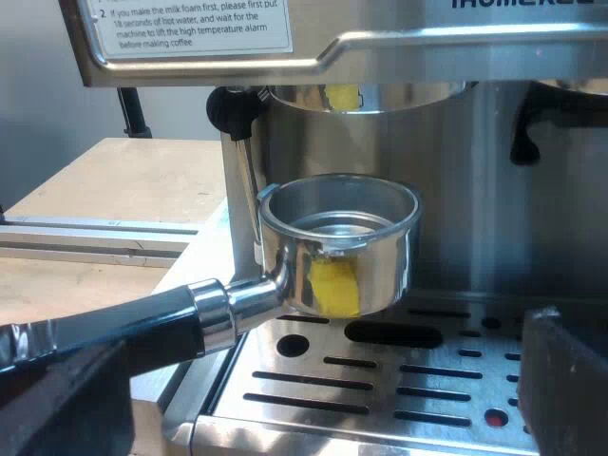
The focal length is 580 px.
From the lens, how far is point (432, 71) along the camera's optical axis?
0.609ft

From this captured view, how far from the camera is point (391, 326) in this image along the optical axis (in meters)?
0.342

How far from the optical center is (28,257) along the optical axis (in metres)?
0.549

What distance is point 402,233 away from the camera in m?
0.197

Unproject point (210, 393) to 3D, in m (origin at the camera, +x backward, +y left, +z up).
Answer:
(-0.313, 0.055, -0.083)

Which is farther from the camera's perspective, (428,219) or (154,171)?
(154,171)

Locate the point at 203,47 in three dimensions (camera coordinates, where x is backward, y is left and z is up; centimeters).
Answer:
(-19.8, 3.7, 6.5)

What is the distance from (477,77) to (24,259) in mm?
493

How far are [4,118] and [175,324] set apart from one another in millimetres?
1267

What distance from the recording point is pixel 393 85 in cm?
20.8

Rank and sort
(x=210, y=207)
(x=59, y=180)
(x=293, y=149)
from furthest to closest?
(x=59, y=180) → (x=210, y=207) → (x=293, y=149)

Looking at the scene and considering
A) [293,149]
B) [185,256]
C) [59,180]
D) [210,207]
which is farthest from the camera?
[59,180]

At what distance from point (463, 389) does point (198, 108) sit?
946mm

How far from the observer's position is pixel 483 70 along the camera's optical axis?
182mm

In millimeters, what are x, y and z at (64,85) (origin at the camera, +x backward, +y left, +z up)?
(-1195, 507, 312)

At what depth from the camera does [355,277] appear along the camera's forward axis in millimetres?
196

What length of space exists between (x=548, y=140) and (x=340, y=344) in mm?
156

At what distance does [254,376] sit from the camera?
318mm

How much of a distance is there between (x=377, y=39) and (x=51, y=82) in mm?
1183

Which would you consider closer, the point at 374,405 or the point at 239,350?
the point at 374,405

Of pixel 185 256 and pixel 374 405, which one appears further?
pixel 185 256

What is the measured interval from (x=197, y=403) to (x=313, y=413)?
63 millimetres

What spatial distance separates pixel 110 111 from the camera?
3.944 ft
